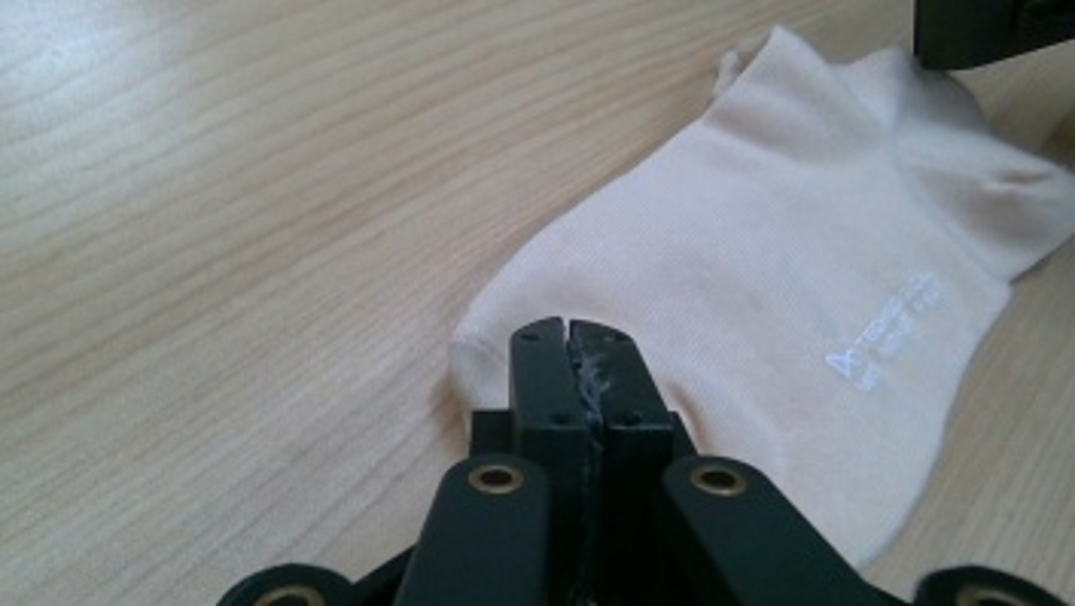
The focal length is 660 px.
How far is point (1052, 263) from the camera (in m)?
0.183
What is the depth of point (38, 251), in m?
0.116
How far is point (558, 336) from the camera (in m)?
0.096
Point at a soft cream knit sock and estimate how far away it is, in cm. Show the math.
Pixel: (802, 254)
Edges: (610, 185), (955, 390)
Size in pixels = √((955 - 610)² + (390 - 185)²) = 401 px
Physical size ≈ 8.6 cm
Distance from the camera = focal length · physical size / size in pixels = 660 · 8.6 / 401 = 14.2 cm
